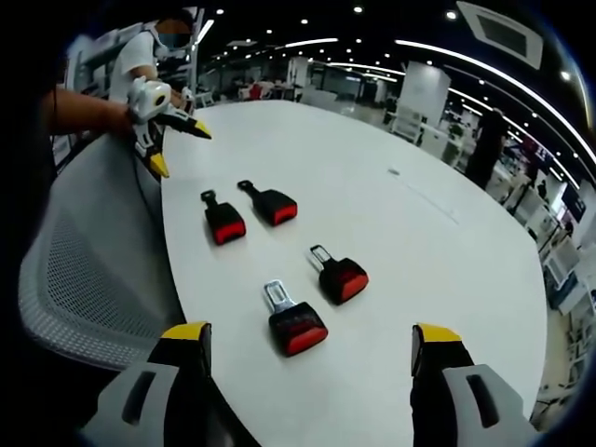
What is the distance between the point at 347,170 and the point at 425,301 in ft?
1.287

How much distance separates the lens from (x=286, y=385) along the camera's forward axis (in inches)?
6.20

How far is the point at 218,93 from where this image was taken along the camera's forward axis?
3.942 m

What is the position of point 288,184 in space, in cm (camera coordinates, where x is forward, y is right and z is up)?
(42.7, -3.5, 10.0)

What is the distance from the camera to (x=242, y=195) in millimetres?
380

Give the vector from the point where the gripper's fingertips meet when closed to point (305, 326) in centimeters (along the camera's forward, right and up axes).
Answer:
(5.8, -0.2, -3.5)

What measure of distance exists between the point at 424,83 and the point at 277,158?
511.7 cm

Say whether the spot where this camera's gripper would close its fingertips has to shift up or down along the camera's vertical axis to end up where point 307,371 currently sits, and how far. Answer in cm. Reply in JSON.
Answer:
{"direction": "down", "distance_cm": 8.8}

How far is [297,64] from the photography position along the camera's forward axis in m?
4.100

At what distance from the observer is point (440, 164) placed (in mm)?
804

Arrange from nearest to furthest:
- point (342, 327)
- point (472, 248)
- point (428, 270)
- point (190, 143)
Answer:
point (342, 327), point (428, 270), point (472, 248), point (190, 143)

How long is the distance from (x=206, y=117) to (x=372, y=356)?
128.5 cm

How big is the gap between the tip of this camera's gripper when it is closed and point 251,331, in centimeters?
10.9

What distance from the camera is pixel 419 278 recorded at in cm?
27.7

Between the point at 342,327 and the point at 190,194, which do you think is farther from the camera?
the point at 190,194

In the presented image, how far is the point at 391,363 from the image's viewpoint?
0.180 m

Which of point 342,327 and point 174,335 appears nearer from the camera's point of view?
point 174,335

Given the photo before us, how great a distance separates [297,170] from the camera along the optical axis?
1.575ft

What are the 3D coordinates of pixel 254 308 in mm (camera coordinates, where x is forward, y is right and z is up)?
(219, -59, -94)

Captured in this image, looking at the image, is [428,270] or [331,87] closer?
[428,270]

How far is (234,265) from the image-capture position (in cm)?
25.9

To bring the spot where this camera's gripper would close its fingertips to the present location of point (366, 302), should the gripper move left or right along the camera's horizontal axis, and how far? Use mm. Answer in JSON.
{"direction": "right", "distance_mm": 79}

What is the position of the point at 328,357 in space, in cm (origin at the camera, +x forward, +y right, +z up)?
(18.6, 2.7, -14.0)

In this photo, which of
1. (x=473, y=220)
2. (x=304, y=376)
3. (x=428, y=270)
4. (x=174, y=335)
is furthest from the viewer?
(x=473, y=220)

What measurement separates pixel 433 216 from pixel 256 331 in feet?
1.526

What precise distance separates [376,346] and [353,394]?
0.066m

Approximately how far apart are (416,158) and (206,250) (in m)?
0.900
